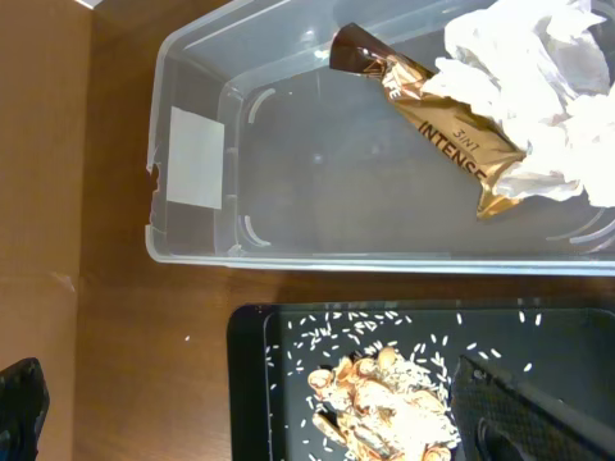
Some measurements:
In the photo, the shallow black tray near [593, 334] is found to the right of the gripper.
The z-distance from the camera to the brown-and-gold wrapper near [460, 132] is 26 centimetres.
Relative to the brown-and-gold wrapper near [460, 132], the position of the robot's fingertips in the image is lower.
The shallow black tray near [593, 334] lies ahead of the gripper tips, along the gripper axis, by 11 centimetres.
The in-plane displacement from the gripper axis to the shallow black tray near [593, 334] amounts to 19 centimetres right and 8 centimetres down.
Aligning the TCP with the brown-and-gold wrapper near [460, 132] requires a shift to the right.
